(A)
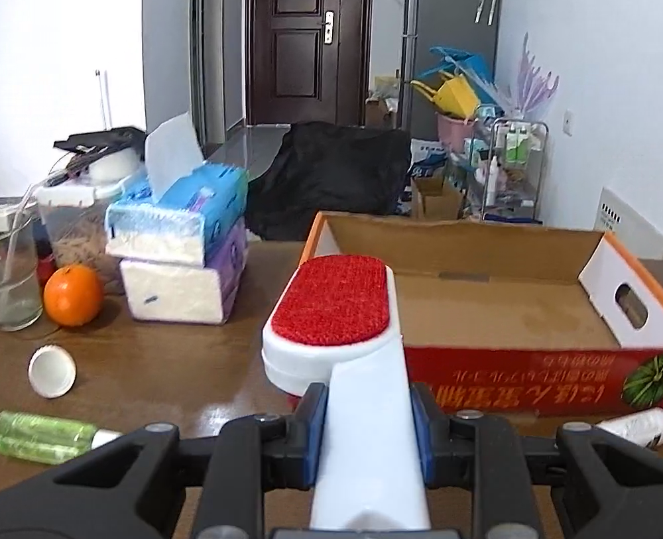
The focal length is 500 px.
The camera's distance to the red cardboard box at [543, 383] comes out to 0.33 metres.
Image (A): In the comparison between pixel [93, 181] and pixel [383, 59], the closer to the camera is pixel [93, 181].
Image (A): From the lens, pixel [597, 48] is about 1.42 metres away.
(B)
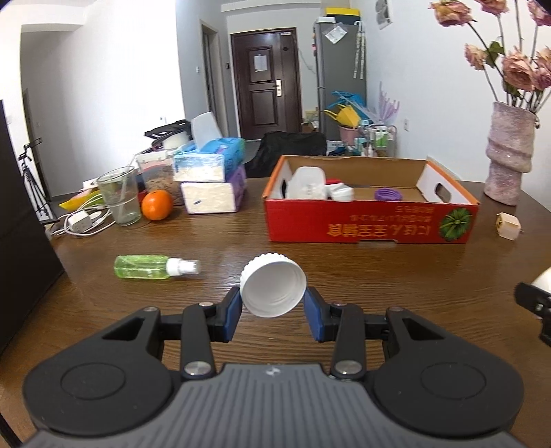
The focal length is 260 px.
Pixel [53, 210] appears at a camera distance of 2.79 metres.
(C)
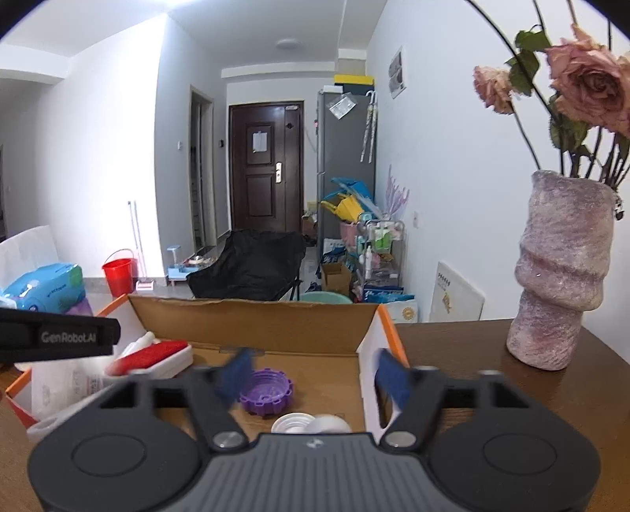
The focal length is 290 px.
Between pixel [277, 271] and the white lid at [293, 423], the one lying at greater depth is pixel [277, 271].
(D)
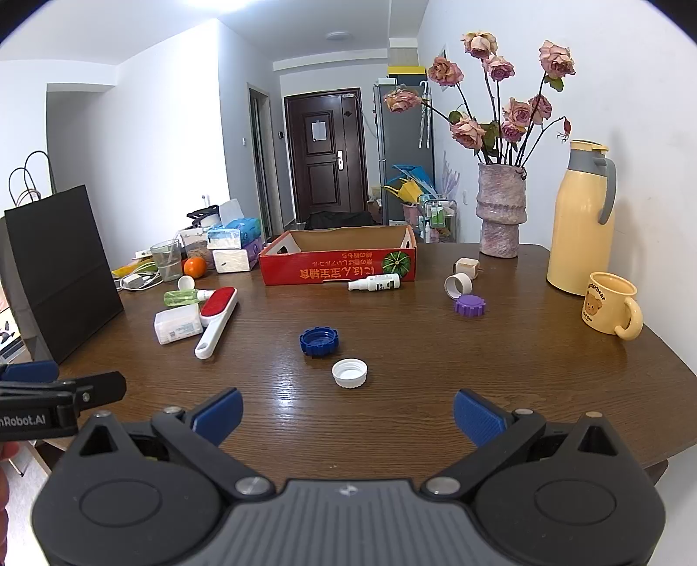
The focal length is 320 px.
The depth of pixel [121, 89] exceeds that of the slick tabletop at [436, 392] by 1.86 metres.
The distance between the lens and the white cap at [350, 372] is 0.39 metres.
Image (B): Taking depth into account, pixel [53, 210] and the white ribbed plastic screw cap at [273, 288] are 4.24 metres apart.
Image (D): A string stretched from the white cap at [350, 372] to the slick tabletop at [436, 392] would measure 0.11 metres.
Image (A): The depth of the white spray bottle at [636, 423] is 0.30 metres.
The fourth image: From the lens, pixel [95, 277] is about 0.57 metres away.
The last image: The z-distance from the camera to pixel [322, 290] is 0.65 metres.
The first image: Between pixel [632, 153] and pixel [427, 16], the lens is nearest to pixel [632, 153].
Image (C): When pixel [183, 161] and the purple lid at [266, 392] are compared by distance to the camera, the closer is the purple lid at [266, 392].
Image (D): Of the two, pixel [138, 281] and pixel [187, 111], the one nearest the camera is pixel [138, 281].
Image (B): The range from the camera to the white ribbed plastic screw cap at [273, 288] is 0.15 metres.
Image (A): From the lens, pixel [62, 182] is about 0.48 metres away.
